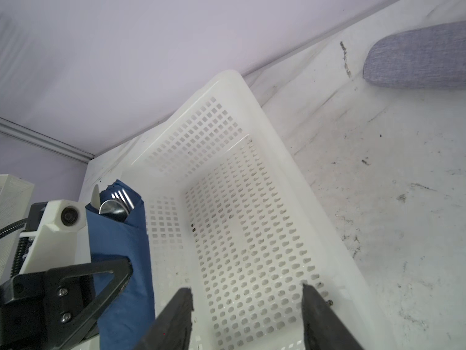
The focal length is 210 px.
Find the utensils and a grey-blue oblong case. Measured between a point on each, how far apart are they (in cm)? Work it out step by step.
Utensils: pixel (115, 203), depth ~ 22.1 cm
Grey-blue oblong case: pixel (453, 54), depth ~ 21.9 cm
Offset in the image plane ~ 38.8 cm
Depth offset = 22.1 - 21.9 = 0.2 cm
Straight-line distance = sqrt(offset in the image plane**2 + depth offset**2) = sqrt(38.8**2 + 0.2**2) = 38.8 cm
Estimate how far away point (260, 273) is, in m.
0.290
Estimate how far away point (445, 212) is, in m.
0.209
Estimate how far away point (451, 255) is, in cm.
19.8
